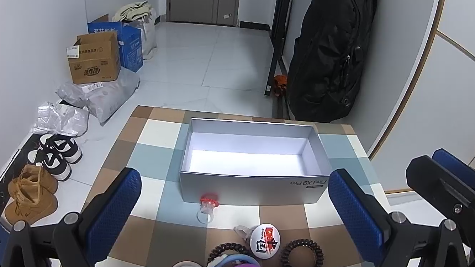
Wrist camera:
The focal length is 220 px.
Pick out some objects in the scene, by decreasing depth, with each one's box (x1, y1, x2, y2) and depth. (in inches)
white bag: [112, 1, 157, 60]; 49.4 in
brown cardboard box: [67, 31, 120, 84]; 35.6 in
white bag: [57, 68, 139, 124]; 35.5 in
white bag: [31, 102, 89, 137]; 29.8 in
black white sneaker: [40, 134, 82, 164]; 26.9 in
silver gray box: [180, 118, 330, 205]; 12.5 in
round pin badge: [250, 224, 280, 259]; 8.2 in

